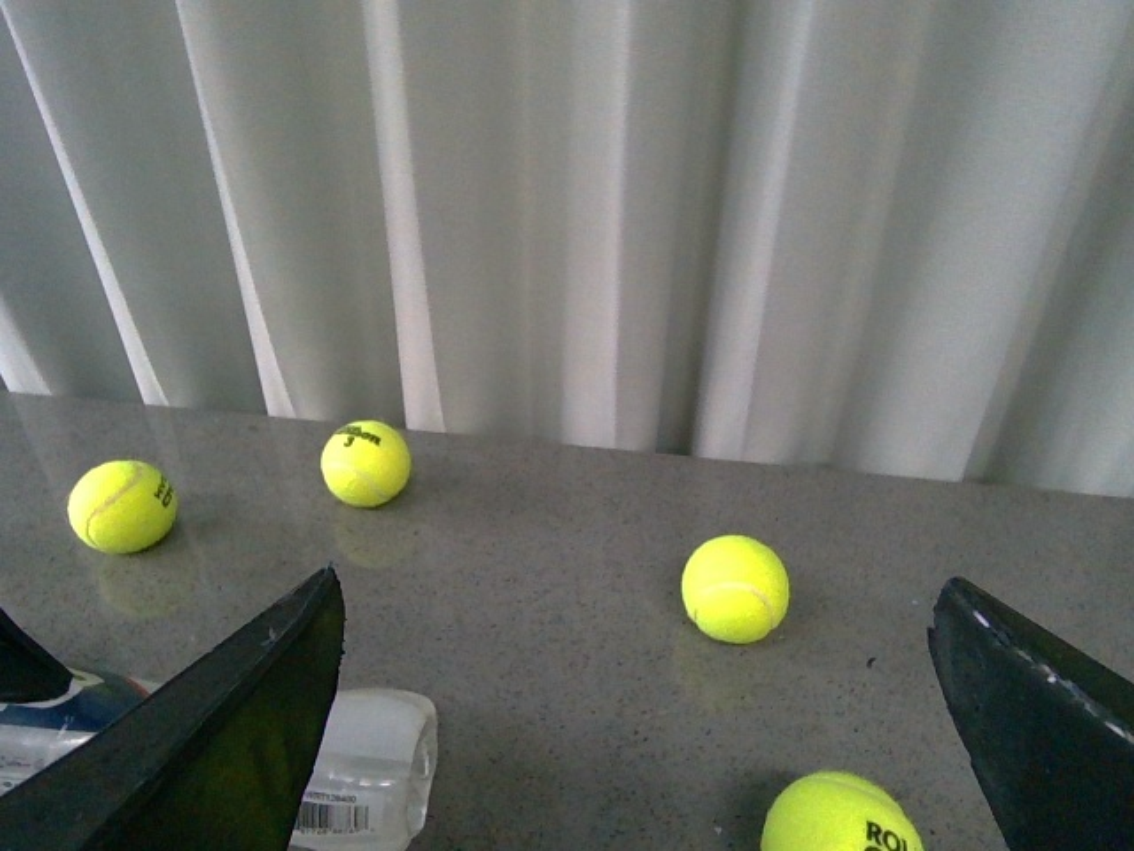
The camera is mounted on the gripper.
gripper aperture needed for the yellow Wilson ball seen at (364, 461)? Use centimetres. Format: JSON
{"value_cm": 6.9}
